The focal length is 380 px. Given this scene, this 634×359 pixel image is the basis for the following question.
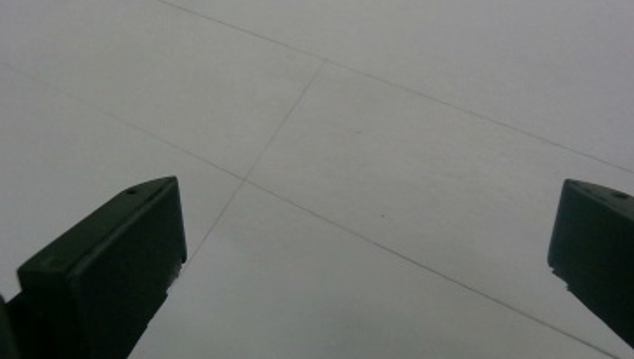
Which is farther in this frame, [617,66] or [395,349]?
[617,66]

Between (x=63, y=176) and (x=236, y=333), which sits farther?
(x=63, y=176)

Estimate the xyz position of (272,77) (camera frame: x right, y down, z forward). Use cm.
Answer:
(-2.7, -6.3, 23.0)

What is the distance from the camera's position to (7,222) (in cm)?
20.1

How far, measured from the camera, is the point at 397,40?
23.6 cm

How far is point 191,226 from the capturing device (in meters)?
0.19

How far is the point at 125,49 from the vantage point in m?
0.25

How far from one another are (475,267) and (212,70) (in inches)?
7.39

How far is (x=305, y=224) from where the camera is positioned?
0.619 feet

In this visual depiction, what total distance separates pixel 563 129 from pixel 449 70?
0.07m

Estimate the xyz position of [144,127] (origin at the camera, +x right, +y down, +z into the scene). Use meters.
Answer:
(-0.100, -0.030, 0.221)

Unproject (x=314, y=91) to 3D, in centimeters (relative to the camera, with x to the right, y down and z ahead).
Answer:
(-0.1, -5.3, 22.3)

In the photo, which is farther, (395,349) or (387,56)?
(387,56)

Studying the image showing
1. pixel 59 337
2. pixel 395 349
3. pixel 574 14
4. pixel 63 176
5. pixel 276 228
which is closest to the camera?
pixel 59 337

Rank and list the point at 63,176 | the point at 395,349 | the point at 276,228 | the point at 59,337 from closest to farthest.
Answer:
the point at 59,337
the point at 395,349
the point at 276,228
the point at 63,176

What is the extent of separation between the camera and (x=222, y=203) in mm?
197

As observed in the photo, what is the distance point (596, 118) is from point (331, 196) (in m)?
0.15

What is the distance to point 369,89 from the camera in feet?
0.72

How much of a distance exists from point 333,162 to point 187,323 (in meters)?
0.10

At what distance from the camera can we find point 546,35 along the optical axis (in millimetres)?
230

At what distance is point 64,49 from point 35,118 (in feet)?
0.18

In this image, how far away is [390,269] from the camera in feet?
0.58

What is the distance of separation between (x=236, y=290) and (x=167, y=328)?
34mm
